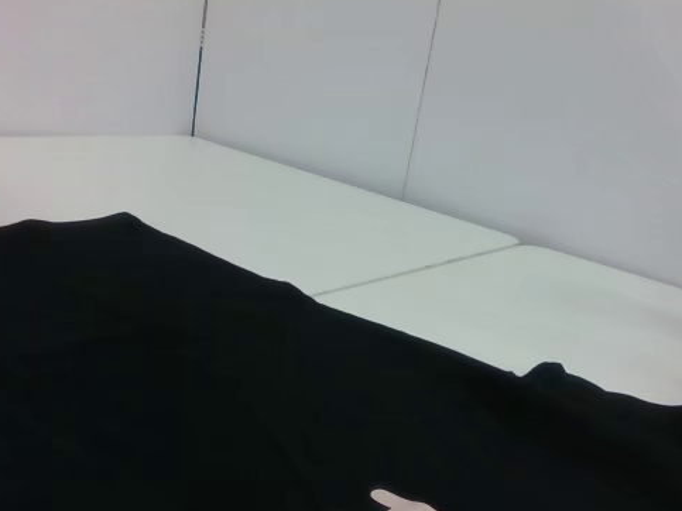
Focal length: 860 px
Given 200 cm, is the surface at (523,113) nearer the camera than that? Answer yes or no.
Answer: yes
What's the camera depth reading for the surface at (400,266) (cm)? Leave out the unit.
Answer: 82.2
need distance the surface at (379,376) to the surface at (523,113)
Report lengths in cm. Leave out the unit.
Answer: 54.8
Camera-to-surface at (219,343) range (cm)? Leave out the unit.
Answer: 55.8
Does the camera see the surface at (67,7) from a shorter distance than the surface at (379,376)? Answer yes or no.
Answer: no
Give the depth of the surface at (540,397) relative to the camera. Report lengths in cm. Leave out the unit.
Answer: 53.1
